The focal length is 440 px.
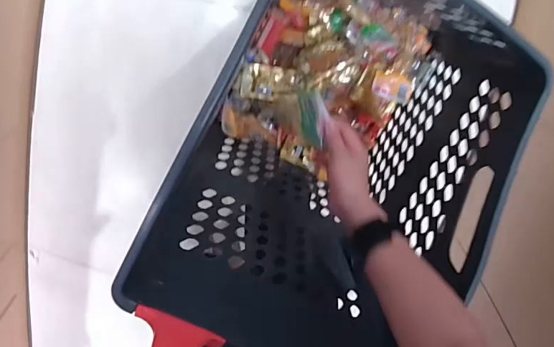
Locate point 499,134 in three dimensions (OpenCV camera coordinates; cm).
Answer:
(30.1, -3.9, 53.9)

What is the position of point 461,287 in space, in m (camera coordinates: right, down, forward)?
(0.231, 0.146, 0.504)

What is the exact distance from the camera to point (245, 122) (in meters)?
0.853

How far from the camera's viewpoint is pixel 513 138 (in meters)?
0.510

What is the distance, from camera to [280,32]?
2.637ft

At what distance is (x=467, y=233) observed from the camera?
530 mm

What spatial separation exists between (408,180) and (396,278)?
32.2 cm

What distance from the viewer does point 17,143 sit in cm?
95.4

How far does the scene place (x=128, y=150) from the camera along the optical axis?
3.322ft

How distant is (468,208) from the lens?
54.8 cm

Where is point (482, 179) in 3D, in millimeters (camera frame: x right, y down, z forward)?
(273, 17, 543)

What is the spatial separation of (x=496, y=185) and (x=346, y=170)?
0.650ft

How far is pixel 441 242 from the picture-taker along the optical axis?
22.97 inches

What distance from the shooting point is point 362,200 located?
0.494 m

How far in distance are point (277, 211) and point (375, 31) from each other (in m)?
0.360
